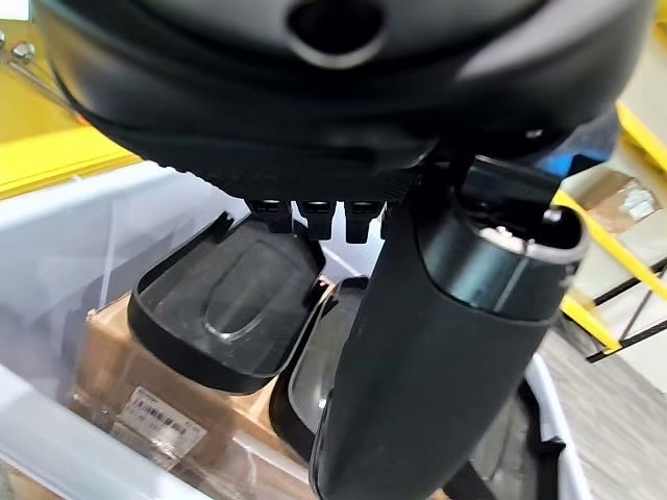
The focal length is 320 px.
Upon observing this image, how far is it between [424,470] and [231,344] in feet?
0.664

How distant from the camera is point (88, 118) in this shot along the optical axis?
6.1cm

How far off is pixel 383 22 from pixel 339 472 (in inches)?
4.59

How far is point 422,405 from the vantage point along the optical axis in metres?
0.084

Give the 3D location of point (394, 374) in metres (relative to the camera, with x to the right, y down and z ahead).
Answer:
(0.012, 0.029, 0.084)

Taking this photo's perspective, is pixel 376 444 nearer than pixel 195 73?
No

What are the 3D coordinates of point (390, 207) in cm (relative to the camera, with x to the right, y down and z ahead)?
(1.4, -1.9, 11.0)

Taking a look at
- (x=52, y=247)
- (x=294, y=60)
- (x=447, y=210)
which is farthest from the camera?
(x=52, y=247)

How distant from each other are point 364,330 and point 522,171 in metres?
0.057

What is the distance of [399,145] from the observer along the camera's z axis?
2.43 inches

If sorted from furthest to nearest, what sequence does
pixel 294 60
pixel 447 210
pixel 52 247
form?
pixel 52 247, pixel 447 210, pixel 294 60

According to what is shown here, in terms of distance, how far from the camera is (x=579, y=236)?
0.069 metres

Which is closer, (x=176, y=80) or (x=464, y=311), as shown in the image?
(x=176, y=80)

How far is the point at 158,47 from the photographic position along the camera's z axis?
0.046 metres

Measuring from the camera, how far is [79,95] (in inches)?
2.21

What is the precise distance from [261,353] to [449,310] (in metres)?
0.229

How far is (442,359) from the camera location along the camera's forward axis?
0.078 m

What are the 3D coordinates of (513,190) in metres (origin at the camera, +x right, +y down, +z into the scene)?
(0.035, -0.016, 0.068)

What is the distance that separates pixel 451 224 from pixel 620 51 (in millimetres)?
38

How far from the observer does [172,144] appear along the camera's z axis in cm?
6.3

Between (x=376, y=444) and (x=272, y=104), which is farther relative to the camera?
(x=376, y=444)

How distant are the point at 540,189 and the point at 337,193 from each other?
5.1 cm

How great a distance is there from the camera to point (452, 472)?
0.312ft
